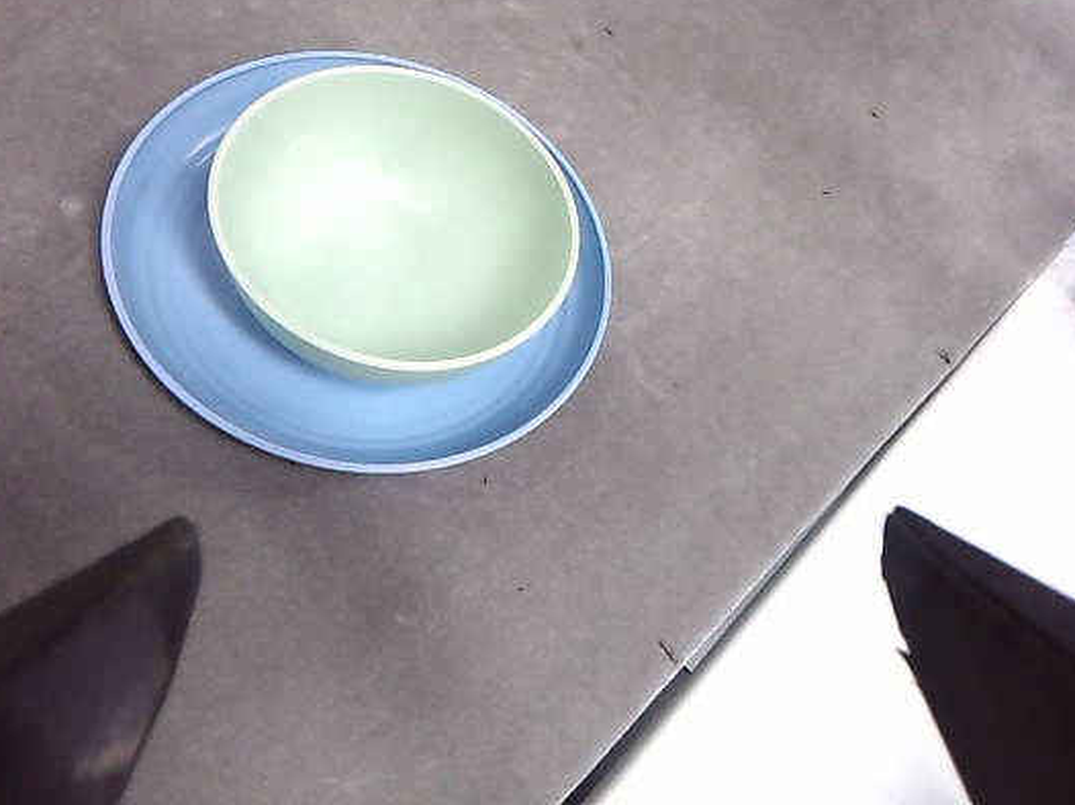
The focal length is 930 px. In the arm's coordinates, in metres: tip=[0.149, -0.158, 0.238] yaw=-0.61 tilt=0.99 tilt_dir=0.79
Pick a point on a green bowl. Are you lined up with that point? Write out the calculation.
Green bowl: pixel (389, 215)
Spot straight below the gripper: (380, 789)
Offset right in the picture ≈ -0.020 m
Offset up in the picture ≈ 0.220 m
Picture right, in the arm's axes = (cos(yaw), sin(yaw)) = (cos(-0.61), sin(-0.61)) = (0.820, -0.573)
Picture up, in the arm's axes = (-sin(yaw), cos(yaw)) = (0.573, 0.820)
Move = offset right × picture right + offset up × picture up = -0.020 × (0.820, -0.573) + 0.220 × (0.573, 0.820) = (0.110, 0.192) m
Goal = tip + move = (0.149, -0.158) + (0.110, 0.192) = (0.259, 0.034) m
Distance to move = √(0.110² + 0.192²) = 0.221 m
Lined up (within 0.02 m)? 0.221 ≥ 0.02, so no
